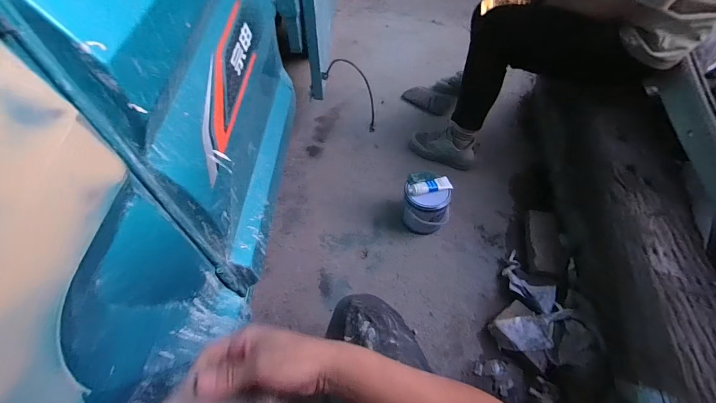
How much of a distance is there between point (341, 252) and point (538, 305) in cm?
63.5

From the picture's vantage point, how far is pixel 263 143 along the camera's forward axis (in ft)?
2.84

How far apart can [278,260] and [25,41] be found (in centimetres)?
96.3

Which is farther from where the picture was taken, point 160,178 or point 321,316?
point 321,316

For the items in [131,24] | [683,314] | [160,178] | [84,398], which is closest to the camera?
[84,398]

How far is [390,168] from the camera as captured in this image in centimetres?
145.4

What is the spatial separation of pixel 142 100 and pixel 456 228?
41.95 inches

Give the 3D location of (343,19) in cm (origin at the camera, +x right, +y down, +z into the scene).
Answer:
(-10.2, -126.2, 233.3)

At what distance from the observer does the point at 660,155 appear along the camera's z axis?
1.02 metres

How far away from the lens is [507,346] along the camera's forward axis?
0.96 metres

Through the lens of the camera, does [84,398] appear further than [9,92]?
Yes

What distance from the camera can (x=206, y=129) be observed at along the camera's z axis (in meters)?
0.56

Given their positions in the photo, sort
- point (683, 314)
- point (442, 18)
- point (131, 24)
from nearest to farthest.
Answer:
point (131, 24) → point (683, 314) → point (442, 18)

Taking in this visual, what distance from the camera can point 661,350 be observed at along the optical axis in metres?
0.71

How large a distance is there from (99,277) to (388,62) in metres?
1.82

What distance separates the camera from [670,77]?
102.7cm

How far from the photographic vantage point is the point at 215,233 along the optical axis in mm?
591

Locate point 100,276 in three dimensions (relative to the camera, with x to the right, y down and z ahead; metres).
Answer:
(-0.276, 0.081, 0.361)

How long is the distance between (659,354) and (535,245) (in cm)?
46.8

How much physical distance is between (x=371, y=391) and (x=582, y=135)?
122.1 centimetres

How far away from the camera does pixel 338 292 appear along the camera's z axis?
1103mm

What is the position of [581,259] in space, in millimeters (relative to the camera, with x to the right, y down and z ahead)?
(671, 173, 1010)

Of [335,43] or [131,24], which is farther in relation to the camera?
[335,43]
